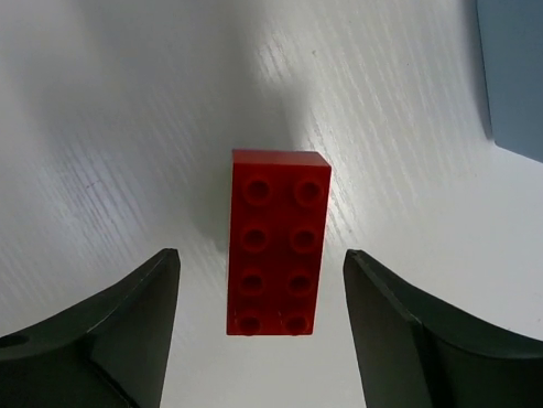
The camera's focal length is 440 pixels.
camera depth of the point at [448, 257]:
0.219 m.
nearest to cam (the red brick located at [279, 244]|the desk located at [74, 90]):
The red brick.
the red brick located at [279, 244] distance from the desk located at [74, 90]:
0.106 m.
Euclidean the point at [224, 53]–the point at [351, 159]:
0.072 m.
